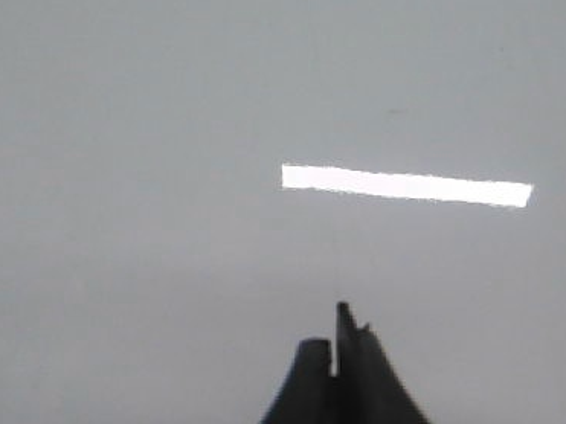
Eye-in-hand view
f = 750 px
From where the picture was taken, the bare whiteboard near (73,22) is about 0.330 m away.
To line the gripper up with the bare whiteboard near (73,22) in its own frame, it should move 0.116 m left and 0.023 m up.
